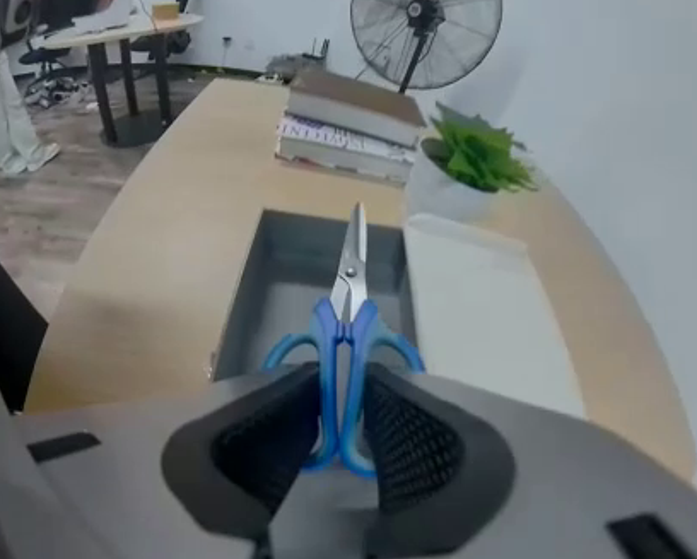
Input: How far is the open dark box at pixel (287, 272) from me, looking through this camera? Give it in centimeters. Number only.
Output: 23.9
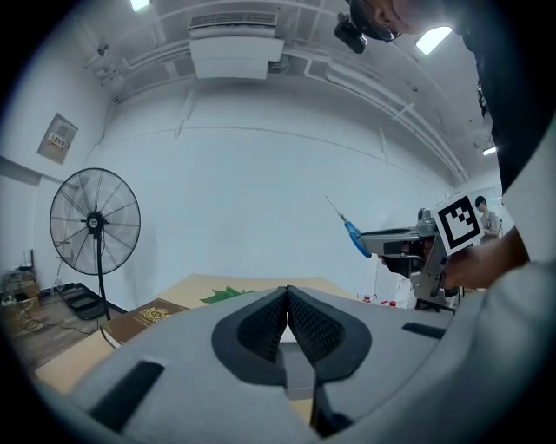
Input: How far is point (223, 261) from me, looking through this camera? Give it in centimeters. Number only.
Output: 98.3
